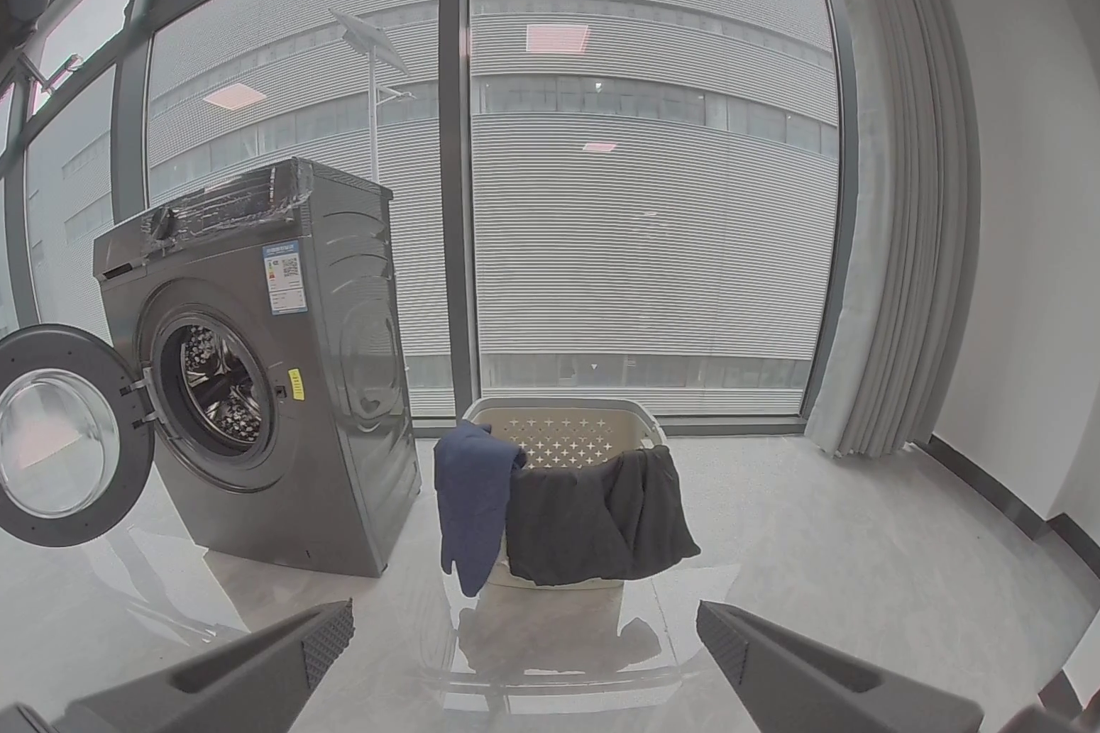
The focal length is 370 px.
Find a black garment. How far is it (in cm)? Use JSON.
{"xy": [611, 521], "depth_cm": 60.0}
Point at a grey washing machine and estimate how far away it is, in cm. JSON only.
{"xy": [247, 294], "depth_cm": 50.0}
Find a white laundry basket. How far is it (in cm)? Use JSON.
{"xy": [573, 433], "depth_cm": 85.0}
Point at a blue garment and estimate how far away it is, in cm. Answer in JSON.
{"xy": [474, 464], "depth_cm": 58.4}
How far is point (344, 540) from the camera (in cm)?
71.8
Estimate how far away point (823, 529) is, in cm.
84.2
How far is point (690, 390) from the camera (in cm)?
140.0
